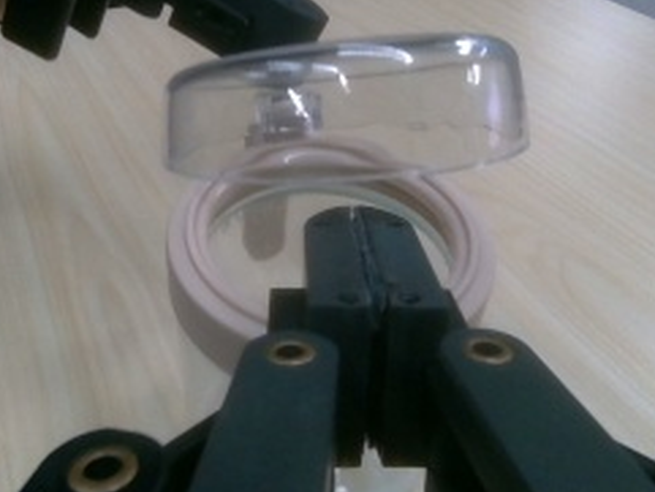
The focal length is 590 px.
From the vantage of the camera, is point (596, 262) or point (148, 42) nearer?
point (596, 262)

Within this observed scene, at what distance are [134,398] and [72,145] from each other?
16.8 centimetres

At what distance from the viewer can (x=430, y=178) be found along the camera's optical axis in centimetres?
15.8

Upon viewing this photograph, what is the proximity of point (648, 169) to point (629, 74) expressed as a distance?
13.3 centimetres

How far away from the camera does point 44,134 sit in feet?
1.049

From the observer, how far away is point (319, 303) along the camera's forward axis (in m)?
0.079

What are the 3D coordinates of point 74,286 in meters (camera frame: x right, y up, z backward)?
(-0.106, -0.017, -0.243)

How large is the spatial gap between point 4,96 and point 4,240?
135mm

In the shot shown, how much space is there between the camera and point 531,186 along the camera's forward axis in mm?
326

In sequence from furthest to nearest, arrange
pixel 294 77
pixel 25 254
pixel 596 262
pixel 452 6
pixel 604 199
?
1. pixel 452 6
2. pixel 604 199
3. pixel 596 262
4. pixel 25 254
5. pixel 294 77

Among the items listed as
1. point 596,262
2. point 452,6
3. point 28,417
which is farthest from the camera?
point 452,6

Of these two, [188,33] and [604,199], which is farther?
[604,199]

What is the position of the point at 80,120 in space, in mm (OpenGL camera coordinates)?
(-144, 73, -333)

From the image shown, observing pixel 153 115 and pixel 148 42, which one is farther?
pixel 148 42

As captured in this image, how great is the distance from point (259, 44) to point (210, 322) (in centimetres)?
8.8

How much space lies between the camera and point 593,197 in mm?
324

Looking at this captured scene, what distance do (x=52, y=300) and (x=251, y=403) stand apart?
8.02 inches

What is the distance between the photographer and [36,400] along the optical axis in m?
0.204

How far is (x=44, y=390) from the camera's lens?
0.207 m

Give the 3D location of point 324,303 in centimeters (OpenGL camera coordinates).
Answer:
(0.0, -0.8, -7.9)

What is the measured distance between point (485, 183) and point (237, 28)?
197 mm

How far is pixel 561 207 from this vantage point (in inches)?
12.37

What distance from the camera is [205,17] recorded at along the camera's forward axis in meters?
0.163
